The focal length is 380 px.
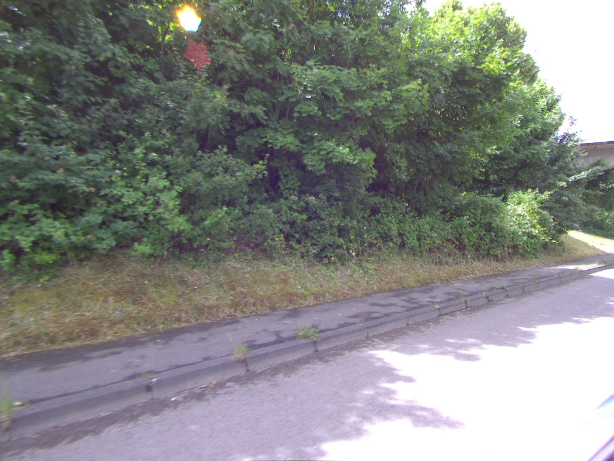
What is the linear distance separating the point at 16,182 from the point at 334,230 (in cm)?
564

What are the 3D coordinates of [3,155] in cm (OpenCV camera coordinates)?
(-381, -90, 464)

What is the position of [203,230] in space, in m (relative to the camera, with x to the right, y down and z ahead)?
(-1.71, 0.00, 6.24)

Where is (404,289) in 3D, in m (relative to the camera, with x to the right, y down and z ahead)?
(2.08, 1.21, 8.25)

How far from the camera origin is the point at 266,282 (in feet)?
21.8

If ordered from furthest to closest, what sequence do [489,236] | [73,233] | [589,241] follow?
[589,241]
[489,236]
[73,233]

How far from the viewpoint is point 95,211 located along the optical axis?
5.25m

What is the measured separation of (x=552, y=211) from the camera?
1649cm

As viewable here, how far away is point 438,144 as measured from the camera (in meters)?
11.2

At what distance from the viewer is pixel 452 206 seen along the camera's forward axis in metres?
12.7

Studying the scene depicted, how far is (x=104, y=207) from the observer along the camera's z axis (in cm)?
528

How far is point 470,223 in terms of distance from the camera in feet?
40.4

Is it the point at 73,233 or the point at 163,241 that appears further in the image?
the point at 163,241

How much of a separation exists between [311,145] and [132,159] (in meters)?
3.66

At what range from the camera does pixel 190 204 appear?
649 centimetres

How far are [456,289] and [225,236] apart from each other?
5.08 meters

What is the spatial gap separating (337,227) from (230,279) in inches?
122

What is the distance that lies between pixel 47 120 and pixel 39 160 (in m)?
0.80

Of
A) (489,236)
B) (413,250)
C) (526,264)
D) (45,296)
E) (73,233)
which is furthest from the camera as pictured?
(526,264)

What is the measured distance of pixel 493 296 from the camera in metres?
8.14

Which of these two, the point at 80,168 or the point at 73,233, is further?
the point at 80,168

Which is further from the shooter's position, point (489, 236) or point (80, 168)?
point (489, 236)

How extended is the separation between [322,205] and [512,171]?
12.7m
